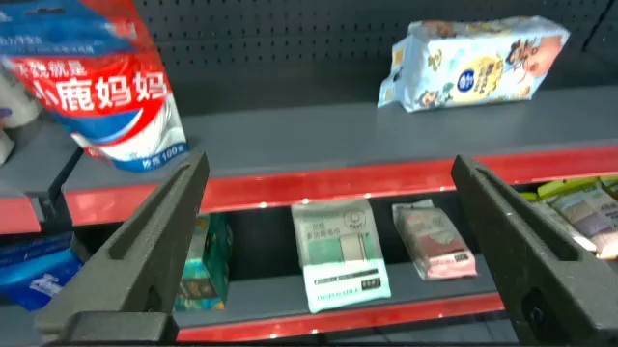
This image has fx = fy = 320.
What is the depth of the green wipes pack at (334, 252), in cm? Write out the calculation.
Actual span ≈ 17.1 cm
Edge pixels: (300, 260), (378, 244)
Span in pixels = √((378 − 300)² + (260 − 244)²) = 80 px
Depth = focal length × actual span ÷ span in pixels = 320 × 17.1 ÷ 80 = 68.4 cm
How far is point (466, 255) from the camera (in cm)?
70.0
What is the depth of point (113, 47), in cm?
29.4
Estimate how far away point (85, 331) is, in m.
0.063
